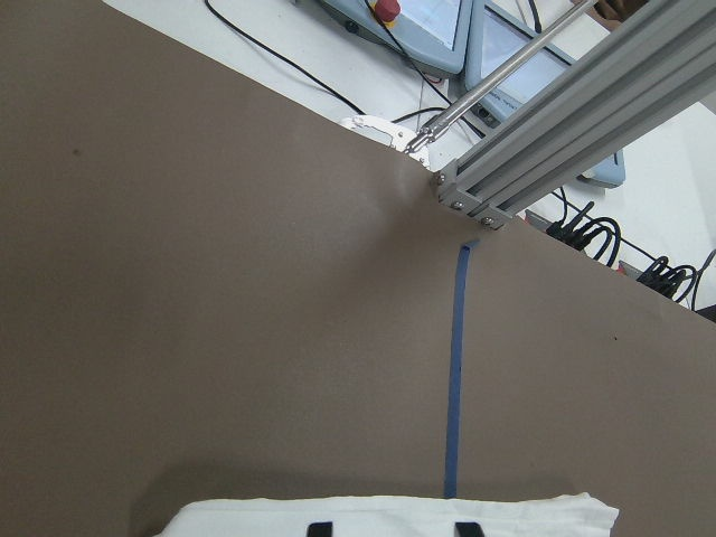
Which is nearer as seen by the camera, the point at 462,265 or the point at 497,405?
the point at 497,405

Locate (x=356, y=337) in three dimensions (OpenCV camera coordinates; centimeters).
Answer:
(-0.1, 4.3, 34.1)

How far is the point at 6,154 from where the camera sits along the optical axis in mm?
274

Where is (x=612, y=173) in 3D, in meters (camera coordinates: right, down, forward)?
(0.365, -0.140, 0.747)

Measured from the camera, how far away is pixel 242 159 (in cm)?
34.8

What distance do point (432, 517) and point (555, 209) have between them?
0.48m

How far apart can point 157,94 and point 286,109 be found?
0.302ft

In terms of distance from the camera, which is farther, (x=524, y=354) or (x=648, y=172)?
(x=648, y=172)

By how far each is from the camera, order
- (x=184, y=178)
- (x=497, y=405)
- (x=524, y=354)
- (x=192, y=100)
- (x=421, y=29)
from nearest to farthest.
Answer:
(x=184, y=178), (x=192, y=100), (x=497, y=405), (x=524, y=354), (x=421, y=29)

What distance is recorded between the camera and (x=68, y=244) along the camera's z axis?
0.27 m

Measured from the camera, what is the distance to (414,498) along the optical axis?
30.9cm

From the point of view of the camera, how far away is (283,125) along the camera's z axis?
37.7 cm

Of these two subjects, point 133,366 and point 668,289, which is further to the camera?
point 668,289

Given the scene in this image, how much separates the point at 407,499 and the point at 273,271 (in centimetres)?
15.9

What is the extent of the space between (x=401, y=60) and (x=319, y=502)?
543 mm

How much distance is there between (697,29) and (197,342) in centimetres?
31.6

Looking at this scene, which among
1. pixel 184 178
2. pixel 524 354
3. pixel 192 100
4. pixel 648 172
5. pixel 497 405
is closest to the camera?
pixel 184 178

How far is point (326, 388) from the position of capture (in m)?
0.32

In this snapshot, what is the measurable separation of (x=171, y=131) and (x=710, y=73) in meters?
0.32

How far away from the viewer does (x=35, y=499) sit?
0.23 m

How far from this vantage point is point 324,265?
1.147 feet

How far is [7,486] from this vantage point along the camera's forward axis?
22.2cm

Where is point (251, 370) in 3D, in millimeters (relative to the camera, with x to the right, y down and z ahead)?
(-61, 57, 297)
